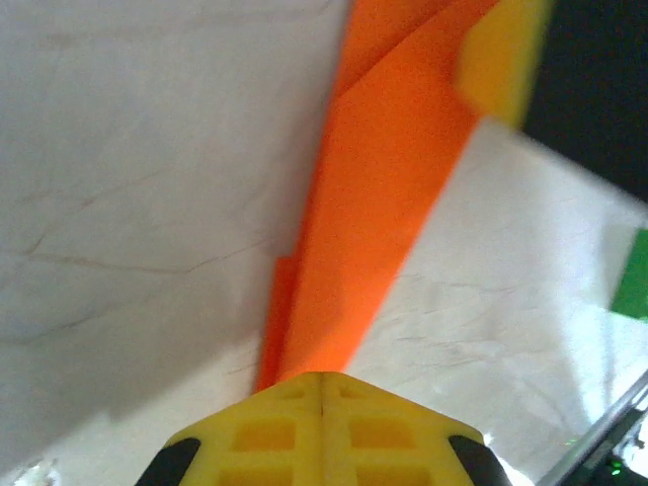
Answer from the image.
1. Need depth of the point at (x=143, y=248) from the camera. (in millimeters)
87mm from the camera.
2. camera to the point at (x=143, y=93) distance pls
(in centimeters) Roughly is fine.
Around 8cm.
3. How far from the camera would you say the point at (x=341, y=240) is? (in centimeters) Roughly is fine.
The camera is 12cm from the point at (x=341, y=240).
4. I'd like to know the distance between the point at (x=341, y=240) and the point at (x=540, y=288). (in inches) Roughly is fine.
They're about 6in apart.
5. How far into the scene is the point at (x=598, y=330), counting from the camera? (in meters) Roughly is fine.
Its depth is about 0.28m.
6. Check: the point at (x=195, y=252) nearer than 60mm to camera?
no
